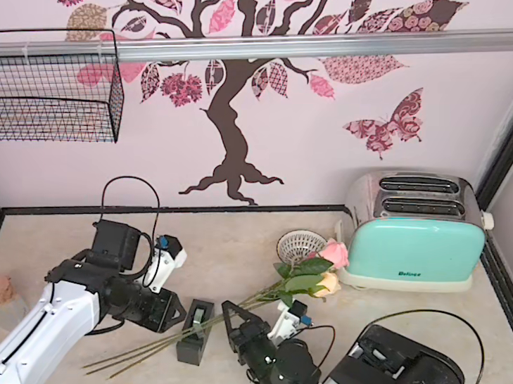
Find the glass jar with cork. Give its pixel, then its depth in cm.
(1, 291), 94.8 cm
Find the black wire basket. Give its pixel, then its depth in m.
(20, 87), 0.957 m
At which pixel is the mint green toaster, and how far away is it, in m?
(413, 231), 0.975 m
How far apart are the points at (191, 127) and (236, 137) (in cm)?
10.3
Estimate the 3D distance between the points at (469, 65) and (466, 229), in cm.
33.6
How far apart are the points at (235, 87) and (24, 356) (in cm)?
73.6
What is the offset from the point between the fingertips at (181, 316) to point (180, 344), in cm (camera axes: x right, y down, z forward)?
-0.6, 6.0, 7.6
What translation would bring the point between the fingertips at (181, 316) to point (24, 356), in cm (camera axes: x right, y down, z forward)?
-13.0, -0.4, -36.5
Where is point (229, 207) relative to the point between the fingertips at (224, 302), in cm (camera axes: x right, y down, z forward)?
1.8, -20.3, 33.8
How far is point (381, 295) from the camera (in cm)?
107.3
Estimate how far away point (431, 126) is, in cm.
113.7
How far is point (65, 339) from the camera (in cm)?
56.4
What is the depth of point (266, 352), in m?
0.841
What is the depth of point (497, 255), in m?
1.212
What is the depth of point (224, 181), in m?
1.219
